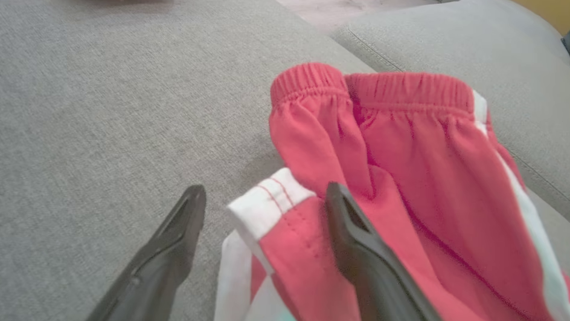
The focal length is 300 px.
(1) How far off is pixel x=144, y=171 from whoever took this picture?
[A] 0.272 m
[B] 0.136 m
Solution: B
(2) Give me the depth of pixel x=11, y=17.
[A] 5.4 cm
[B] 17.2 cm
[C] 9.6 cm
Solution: B
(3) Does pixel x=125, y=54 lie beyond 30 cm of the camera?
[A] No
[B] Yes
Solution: A
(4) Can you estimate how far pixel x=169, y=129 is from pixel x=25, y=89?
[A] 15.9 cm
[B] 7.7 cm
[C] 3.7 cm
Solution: B
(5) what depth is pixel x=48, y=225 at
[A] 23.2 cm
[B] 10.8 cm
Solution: B
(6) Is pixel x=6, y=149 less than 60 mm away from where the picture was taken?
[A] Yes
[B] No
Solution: B
